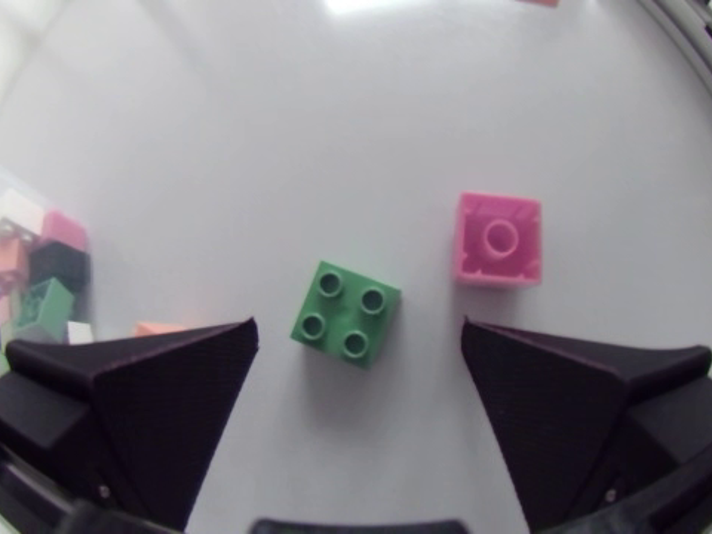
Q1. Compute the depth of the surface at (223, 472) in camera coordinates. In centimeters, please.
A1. approx. 13.1 cm

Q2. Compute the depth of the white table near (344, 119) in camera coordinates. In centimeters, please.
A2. approx. 15.4 cm

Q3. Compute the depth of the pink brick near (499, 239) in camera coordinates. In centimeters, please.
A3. approx. 11.5 cm

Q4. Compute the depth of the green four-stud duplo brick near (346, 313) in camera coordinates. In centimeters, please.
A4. approx. 11.7 cm

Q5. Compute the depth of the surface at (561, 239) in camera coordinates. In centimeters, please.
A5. approx. 12.9 cm

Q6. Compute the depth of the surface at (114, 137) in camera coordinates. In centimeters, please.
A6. approx. 18.1 cm

